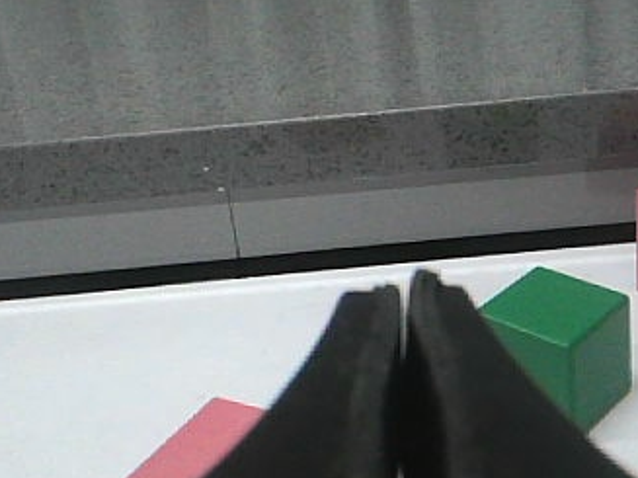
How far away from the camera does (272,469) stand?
7.6 cm

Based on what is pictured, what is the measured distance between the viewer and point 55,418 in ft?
1.567

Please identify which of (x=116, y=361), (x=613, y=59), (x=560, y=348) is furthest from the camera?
(x=613, y=59)

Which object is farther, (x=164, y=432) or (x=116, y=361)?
(x=116, y=361)

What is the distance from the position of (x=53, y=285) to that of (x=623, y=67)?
1.186ft

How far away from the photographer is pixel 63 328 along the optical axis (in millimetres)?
549

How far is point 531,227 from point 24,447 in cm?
29.1

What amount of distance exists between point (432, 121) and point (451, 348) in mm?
434

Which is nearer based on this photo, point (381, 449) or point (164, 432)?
point (381, 449)

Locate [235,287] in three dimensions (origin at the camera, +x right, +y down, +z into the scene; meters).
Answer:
(-0.048, 0.027, 0.564)

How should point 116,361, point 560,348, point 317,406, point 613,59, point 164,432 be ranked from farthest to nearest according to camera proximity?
point 613,59 > point 116,361 > point 164,432 > point 560,348 > point 317,406

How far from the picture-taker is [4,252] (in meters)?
0.586

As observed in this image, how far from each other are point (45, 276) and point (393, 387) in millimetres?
521

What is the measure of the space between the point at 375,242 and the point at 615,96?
16.3 cm

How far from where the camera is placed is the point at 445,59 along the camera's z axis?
593 mm

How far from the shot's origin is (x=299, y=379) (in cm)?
9.2

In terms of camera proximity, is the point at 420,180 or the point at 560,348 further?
the point at 420,180

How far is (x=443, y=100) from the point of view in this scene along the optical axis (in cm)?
52.5

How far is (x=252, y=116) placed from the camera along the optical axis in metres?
0.539

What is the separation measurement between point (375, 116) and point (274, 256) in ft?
0.368

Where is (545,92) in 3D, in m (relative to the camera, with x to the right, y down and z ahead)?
(0.124, -0.080, 0.514)

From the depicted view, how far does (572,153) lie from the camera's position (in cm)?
52.6

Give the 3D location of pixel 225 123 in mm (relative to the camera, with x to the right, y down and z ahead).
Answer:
(-52, -63, 531)
